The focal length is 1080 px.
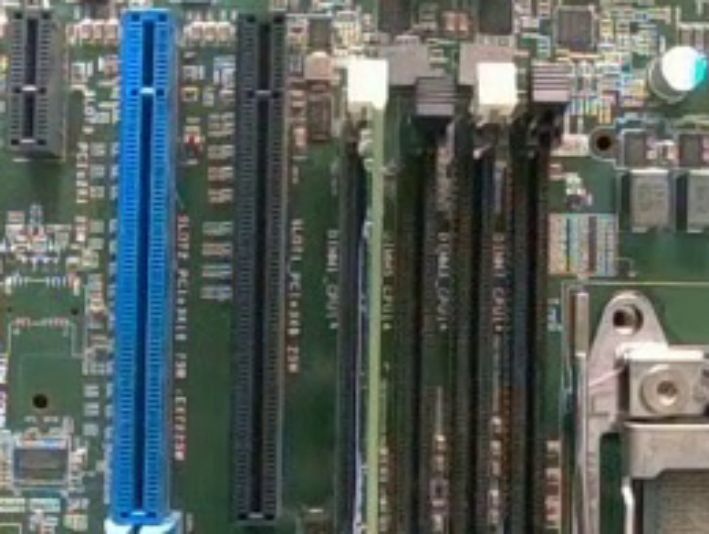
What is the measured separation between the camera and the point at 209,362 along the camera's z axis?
0.651 ft

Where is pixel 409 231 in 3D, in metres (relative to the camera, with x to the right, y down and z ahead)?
(0.010, -0.006, 0.199)

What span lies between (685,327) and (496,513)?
0.162 ft

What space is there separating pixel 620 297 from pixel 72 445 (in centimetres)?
10.5

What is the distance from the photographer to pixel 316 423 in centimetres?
19.9

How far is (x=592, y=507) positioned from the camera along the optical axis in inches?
7.82

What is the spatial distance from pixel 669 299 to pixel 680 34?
5.0 cm

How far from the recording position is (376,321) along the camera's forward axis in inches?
7.34

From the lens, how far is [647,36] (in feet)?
0.670

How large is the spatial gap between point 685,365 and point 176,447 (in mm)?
94

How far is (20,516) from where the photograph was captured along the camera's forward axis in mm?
196

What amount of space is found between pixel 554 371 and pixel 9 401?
0.330 ft

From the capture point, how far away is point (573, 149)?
203 mm

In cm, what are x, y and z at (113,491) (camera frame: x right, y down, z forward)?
(-4.3, 4.0, 19.0)

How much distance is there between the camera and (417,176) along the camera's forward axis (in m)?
0.198

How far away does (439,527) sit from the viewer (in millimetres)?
197

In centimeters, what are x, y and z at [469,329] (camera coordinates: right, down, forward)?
(2.1, 1.2, 19.9)

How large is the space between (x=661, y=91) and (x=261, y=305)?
0.276 ft
